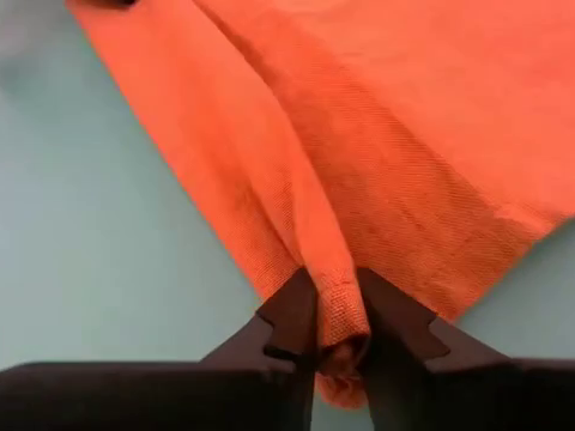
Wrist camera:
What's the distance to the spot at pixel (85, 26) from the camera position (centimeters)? It's about 21.0 centimeters away.
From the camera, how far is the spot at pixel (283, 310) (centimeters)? About 7.5 centimeters from the camera.
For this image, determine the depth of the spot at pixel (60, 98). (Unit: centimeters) Approximately 21.5 centimeters.
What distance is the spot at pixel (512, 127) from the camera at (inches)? The spot at pixel (512, 127) sits about 5.8 inches away.
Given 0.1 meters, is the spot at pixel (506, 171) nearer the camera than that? no
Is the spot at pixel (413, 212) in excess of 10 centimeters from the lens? yes
